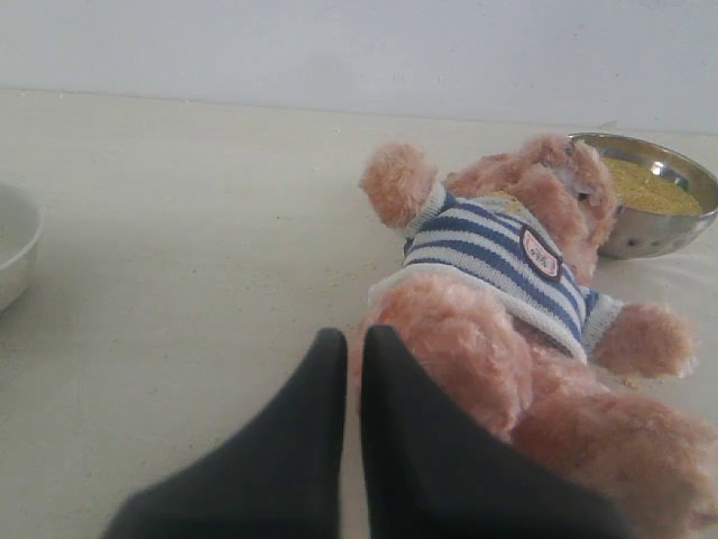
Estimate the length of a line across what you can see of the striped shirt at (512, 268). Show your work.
Actual size ≈ 13.7 cm
Edges: (403, 233), (621, 304)
Size in the image = √((621 − 403)² + (304 − 233)²) = 229 px
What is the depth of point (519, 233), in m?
0.315
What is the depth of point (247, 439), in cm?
7.9
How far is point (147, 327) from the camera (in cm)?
36.0
